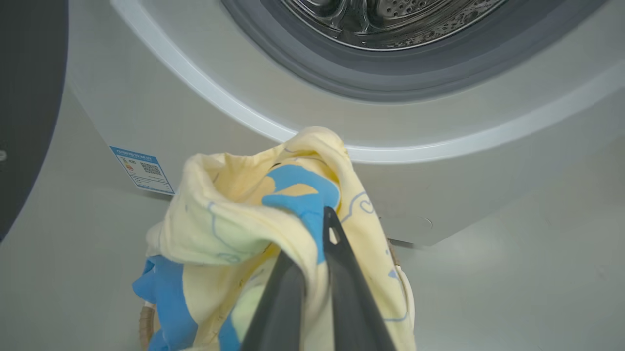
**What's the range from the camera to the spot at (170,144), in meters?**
0.273 meters

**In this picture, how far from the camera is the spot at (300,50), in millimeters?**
200 millimeters

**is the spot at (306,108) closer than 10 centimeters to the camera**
nope

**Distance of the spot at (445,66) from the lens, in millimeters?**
202 millimeters

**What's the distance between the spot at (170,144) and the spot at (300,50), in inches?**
7.2 inches

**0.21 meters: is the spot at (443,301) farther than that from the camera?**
yep

